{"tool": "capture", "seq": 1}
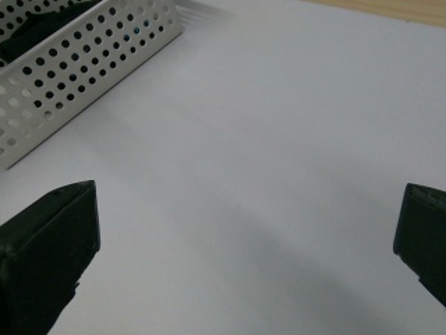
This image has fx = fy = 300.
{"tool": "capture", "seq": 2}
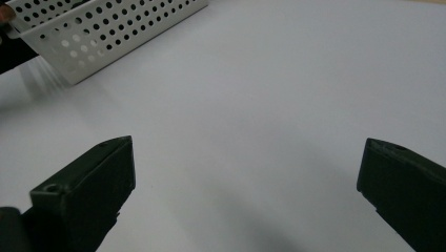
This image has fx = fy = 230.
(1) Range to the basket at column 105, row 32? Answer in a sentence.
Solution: The camera sees the basket at column 105, row 32 at a depth of 317 mm.
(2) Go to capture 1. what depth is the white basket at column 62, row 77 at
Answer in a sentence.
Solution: The white basket at column 62, row 77 appears at a camera distance of 307 mm.
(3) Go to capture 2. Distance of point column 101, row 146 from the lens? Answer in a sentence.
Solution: Seen from the camera, point column 101, row 146 lies at a depth of 79 mm.
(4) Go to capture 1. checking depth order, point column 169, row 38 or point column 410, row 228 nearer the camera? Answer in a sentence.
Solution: Checking point column 169, row 38 against point column 410, row 228, the one with less depth is point column 410, row 228.
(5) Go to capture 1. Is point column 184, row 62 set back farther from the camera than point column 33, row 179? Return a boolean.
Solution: true
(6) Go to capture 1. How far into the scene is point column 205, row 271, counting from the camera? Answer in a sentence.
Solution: The distance between the camera and point column 205, row 271 comes out to 201 mm.
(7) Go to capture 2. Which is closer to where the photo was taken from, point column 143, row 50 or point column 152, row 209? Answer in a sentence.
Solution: Out of point column 143, row 50 and point column 152, row 209, closest to the camera is point column 152, row 209.
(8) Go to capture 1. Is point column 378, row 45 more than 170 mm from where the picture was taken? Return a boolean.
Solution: true
